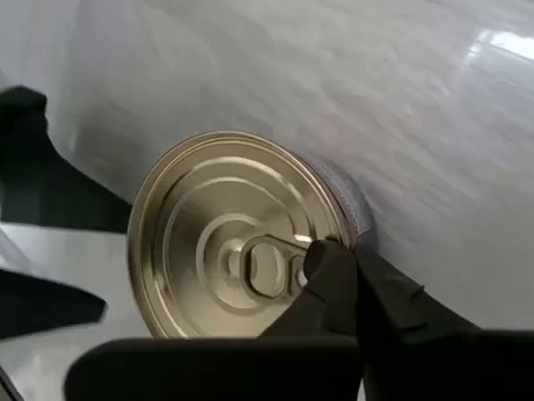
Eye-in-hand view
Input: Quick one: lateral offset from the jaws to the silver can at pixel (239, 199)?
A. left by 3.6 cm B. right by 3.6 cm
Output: A.
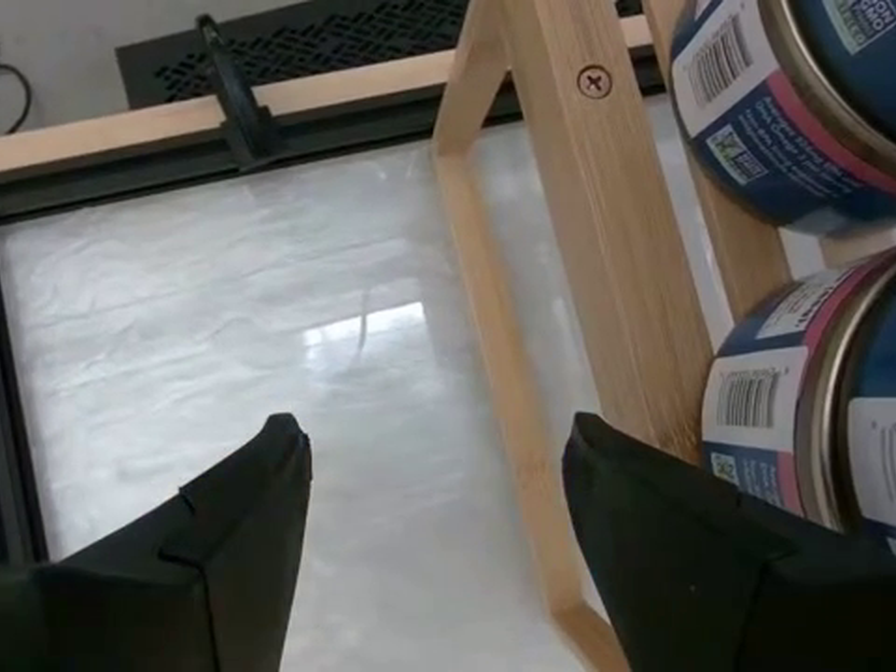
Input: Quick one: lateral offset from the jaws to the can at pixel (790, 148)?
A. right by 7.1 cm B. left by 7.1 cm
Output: A.
